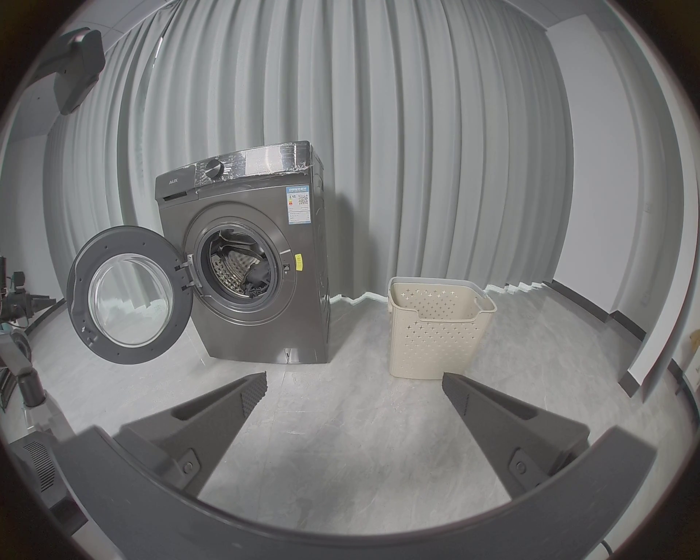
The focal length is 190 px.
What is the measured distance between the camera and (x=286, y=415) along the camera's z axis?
1.862 ft

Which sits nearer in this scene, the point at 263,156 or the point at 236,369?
the point at 263,156

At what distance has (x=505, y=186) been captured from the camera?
39.67 inches

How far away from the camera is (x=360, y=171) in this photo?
994 millimetres

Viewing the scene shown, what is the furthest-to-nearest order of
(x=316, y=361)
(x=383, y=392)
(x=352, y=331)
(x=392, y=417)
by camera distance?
(x=352, y=331)
(x=316, y=361)
(x=383, y=392)
(x=392, y=417)

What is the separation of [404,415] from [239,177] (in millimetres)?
938

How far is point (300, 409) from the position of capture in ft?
1.96

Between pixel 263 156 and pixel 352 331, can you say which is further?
pixel 352 331

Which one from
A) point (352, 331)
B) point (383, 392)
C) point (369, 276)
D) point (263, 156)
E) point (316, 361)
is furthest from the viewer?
point (369, 276)

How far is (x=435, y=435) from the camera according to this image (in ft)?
1.57

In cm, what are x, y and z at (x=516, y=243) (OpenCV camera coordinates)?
(129.3, -28.4, 117.0)

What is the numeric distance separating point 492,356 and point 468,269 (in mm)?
716

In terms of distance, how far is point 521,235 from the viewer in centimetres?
115.8

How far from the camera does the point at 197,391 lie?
599mm

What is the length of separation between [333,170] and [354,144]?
0.641 ft

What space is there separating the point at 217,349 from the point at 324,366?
0.51 metres

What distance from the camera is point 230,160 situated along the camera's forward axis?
1.476 feet

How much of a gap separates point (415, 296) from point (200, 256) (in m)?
0.87

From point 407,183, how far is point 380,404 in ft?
3.78

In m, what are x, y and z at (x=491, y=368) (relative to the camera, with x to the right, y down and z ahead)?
(0.649, 0.408, 0.699)

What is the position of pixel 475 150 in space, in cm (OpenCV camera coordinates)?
(79.6, -82.5, 92.3)

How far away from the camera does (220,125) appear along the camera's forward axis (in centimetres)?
77.8

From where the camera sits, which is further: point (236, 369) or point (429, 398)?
point (236, 369)
